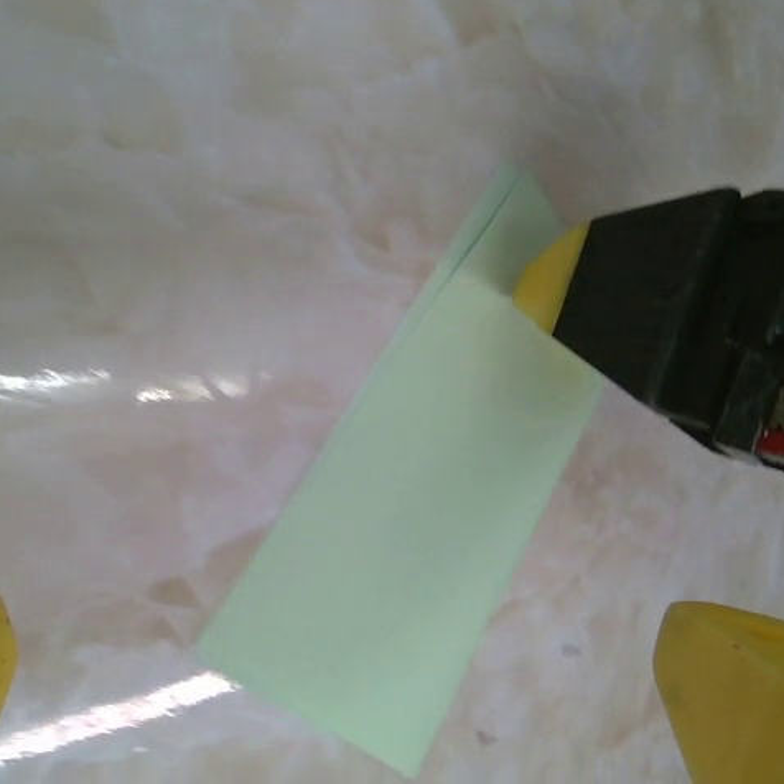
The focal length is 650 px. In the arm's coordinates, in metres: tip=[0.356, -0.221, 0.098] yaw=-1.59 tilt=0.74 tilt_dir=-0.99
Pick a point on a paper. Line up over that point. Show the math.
Paper: at (424, 521)
Going straight down, the gripper lands at: (132, 514)
Gap right in the picture ≈ 0.096 m
Gap up in the picture ≈ -0.015 m
Picture right, in the arm's axes = (cos(yaw), sin(yaw)) = (cos(-1.59), sin(-1.59)) = (-0.019, -1.000)
Picture up, in the arm's axes = (-sin(yaw), cos(yaw)) = (1.000, -0.019)
Move = gap right × picture right + gap up × picture up = 0.096 × (-0.019, -1.000) + (-0.015) × (1.000, -0.019) = (-0.017, -0.096) m
New position = tip + move = (0.356, -0.221) + (-0.017, -0.096) = (0.339, -0.317) m
Length of the move = √((-0.017)² + (-0.096)²) = 0.097 m
Already lined up (within 0.02 m)? 0.097 ≥ 0.02, so no
